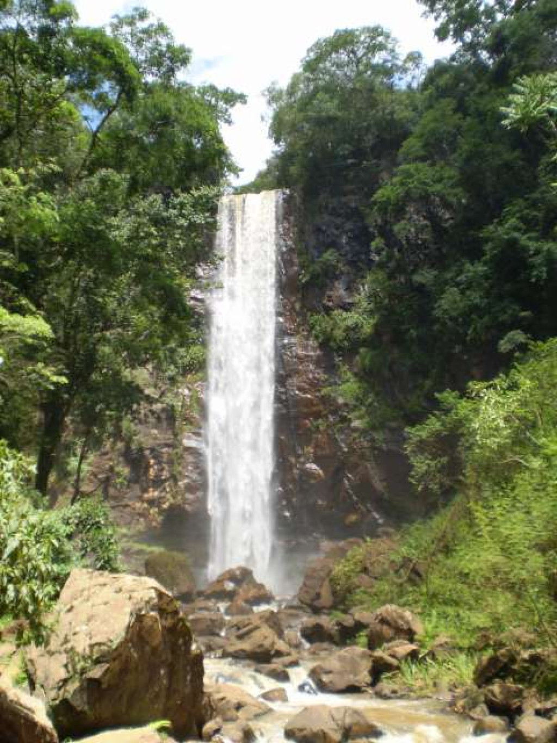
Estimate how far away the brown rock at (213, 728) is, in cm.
723.4
